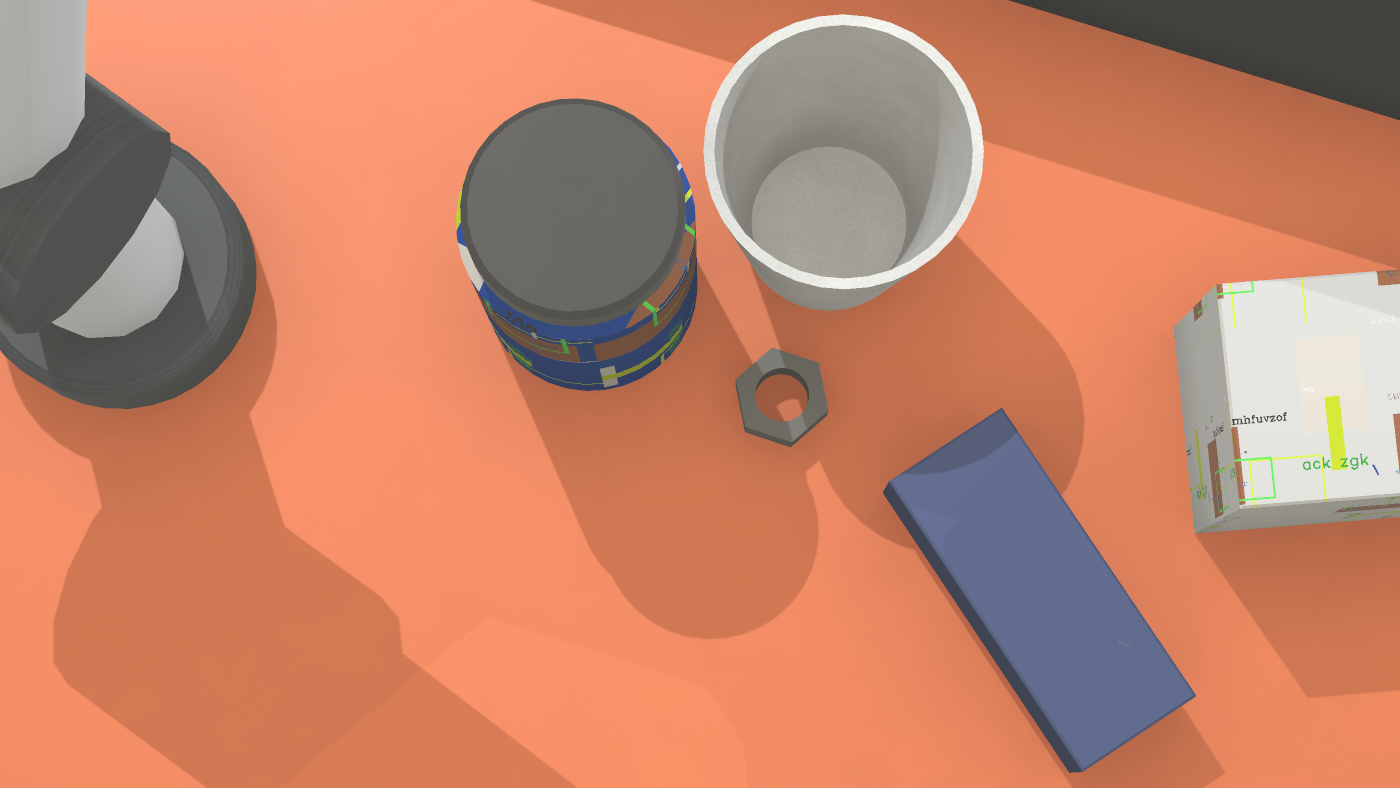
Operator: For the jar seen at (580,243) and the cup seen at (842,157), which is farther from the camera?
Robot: The cup
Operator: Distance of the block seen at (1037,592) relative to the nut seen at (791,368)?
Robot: 4.0 in
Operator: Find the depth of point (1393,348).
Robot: 33.0 in
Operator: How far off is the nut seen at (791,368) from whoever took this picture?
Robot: 35.6 in
